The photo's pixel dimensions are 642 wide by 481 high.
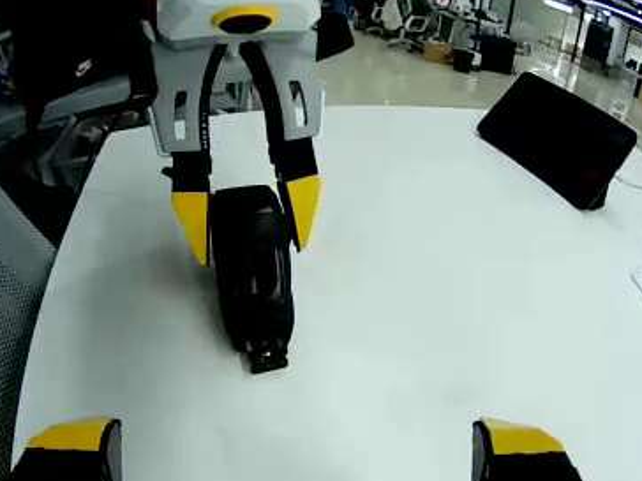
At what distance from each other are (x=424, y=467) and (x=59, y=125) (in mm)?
1664

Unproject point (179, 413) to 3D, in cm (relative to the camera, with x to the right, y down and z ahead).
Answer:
(-8.1, 10.1, 19.1)

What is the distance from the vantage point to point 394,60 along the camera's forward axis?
12.893ft

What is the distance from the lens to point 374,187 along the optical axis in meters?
0.394

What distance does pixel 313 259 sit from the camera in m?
0.301

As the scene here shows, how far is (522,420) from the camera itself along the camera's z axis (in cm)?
19.8

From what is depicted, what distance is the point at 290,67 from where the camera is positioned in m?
0.194

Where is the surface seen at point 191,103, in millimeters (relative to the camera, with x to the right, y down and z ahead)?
(-67, -73, 180)

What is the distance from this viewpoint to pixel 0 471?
14.8 centimetres

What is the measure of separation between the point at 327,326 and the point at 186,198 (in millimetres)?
126

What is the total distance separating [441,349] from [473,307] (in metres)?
0.052

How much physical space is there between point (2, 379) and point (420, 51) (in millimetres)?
5116

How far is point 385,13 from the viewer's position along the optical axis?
4.229m

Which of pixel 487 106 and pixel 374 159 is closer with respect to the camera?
pixel 374 159

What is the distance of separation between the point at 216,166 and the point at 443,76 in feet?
12.769

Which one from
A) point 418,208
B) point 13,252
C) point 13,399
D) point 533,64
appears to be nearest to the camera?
point 13,399

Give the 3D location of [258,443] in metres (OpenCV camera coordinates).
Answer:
(-0.032, 0.112, 0.183)

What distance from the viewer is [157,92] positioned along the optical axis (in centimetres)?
17.3

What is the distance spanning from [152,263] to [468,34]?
508.0 cm

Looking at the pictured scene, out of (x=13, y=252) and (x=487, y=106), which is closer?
(x=13, y=252)

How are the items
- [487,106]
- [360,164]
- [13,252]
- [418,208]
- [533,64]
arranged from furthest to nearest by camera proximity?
[533,64] > [487,106] > [360,164] > [418,208] > [13,252]

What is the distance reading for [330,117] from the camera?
542 millimetres

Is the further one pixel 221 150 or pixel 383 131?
pixel 383 131
